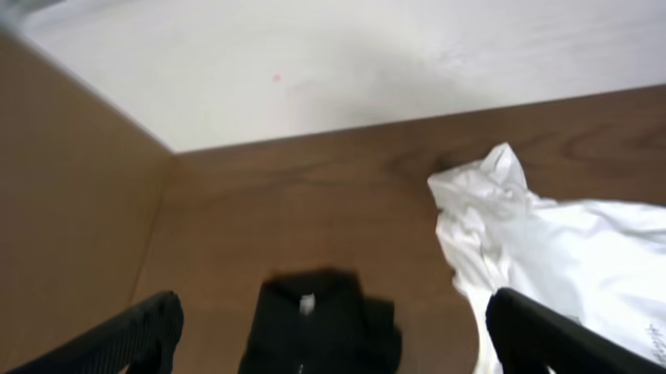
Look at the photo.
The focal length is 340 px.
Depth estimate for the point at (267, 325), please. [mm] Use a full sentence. The point at (267, 325) sits 520 mm from the camera.
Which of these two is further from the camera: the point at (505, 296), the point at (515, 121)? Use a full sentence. Depth comparison of the point at (505, 296) and the point at (515, 121): the farther is the point at (515, 121).
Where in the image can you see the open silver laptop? I can't answer that: there isn't an open silver laptop in the photo.
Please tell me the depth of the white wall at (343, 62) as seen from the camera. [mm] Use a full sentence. The white wall at (343, 62) has a depth from the camera of 541 mm.
